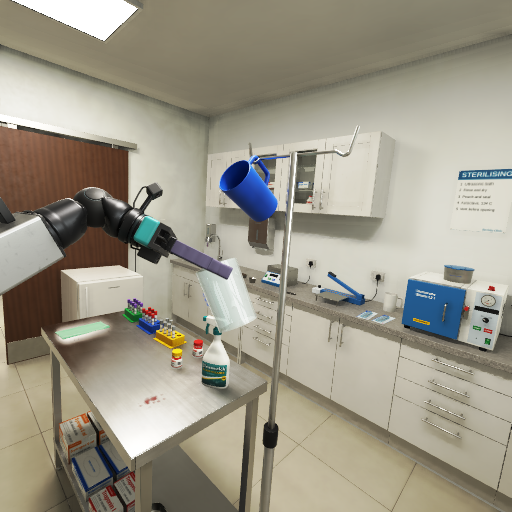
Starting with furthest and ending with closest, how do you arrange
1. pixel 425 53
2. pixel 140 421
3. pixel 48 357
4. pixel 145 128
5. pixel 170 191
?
pixel 170 191, pixel 145 128, pixel 48 357, pixel 425 53, pixel 140 421

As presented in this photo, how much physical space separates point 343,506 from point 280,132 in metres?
3.009

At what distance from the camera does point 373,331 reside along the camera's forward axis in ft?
6.408

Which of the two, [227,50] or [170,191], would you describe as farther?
[170,191]

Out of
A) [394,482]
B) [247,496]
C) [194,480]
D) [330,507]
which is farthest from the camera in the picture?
[394,482]

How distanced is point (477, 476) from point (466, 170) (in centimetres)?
183.7

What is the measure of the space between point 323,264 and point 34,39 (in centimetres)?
294.1

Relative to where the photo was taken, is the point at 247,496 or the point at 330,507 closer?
the point at 247,496

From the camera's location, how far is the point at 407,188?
2.210 meters

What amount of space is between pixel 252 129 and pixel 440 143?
1.929 metres

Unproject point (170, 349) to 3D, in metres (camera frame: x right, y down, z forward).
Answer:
(-0.404, 0.441, 1.368)

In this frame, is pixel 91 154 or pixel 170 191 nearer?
pixel 91 154

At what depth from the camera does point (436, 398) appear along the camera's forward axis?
1.716 metres

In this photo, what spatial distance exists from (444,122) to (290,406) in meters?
2.402

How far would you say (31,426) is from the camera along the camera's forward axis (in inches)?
76.84

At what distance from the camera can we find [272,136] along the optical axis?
3084 mm

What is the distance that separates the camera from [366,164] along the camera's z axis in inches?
83.59

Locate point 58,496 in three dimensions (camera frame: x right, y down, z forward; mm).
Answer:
(-1026, 1250, 1507)

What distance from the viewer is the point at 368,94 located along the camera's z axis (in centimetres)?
236.7

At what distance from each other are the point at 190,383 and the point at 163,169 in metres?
2.904

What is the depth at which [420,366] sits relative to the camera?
5.793ft

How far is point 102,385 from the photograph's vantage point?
3.498 ft

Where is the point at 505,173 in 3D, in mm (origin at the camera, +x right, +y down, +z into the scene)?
(1563, -517, 1815)
